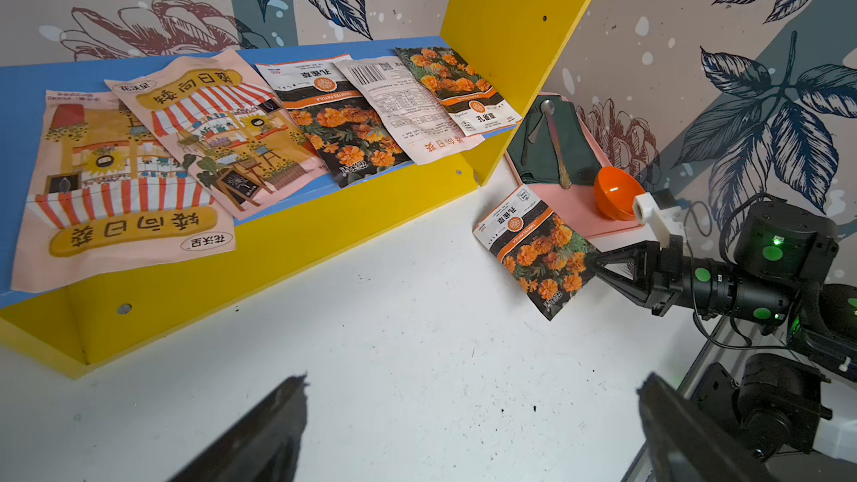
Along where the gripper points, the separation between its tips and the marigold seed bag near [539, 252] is 33.2 cm.
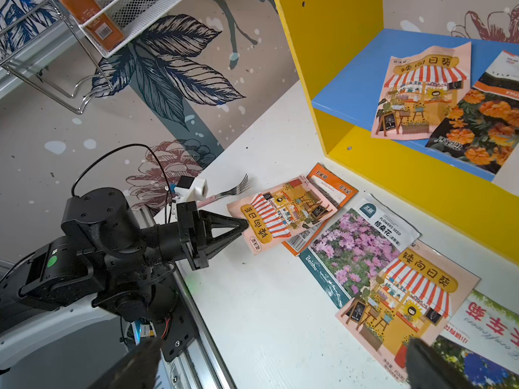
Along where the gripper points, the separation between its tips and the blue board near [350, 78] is 42.0 cm.
